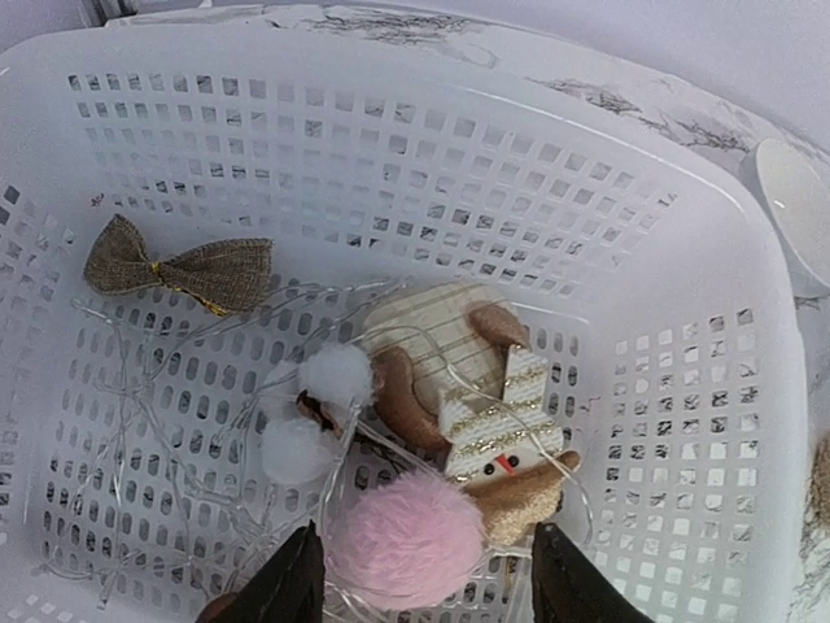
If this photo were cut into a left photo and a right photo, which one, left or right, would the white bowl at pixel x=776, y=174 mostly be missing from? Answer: left
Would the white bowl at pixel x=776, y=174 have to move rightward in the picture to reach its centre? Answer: no
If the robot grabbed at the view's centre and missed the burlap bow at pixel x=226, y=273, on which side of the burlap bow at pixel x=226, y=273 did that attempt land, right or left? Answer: right
